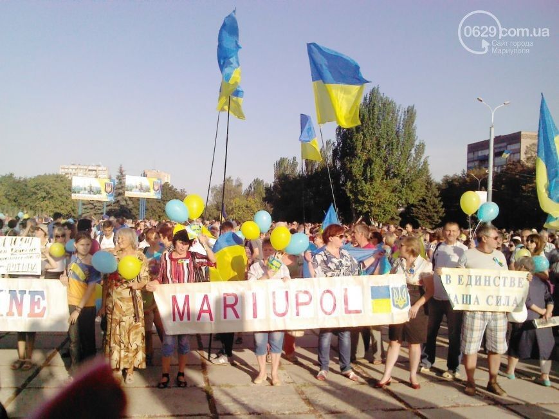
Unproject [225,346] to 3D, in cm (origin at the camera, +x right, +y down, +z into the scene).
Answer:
(-70, 178, 616)

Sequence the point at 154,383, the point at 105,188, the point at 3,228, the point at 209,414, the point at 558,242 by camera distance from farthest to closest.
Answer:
the point at 105,188
the point at 3,228
the point at 558,242
the point at 154,383
the point at 209,414

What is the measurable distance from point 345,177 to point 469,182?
46.9 ft

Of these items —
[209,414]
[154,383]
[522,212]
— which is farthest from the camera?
[522,212]

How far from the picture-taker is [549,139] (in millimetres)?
8258

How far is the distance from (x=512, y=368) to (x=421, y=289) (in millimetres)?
1468

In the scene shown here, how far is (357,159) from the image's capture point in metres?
45.1

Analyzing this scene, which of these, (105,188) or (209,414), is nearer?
(209,414)

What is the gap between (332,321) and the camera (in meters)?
5.59

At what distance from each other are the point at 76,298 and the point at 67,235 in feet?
6.46

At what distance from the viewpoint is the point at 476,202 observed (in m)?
7.26

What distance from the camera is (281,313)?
216 inches

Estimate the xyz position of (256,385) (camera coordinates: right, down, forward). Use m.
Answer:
(-0.25, 1.98, 5.33)

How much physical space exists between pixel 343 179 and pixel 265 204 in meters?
11.2

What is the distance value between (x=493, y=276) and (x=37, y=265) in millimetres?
5703

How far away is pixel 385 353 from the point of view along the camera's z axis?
6.70m

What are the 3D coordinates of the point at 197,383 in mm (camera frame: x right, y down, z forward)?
(-922, 1951, 5297)

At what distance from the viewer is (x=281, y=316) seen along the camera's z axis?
18.0 ft

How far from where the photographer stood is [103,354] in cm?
519

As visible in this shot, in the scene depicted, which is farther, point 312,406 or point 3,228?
point 3,228

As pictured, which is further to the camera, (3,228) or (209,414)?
(3,228)

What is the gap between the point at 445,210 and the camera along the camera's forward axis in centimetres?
5131

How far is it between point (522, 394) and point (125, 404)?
5.29 metres
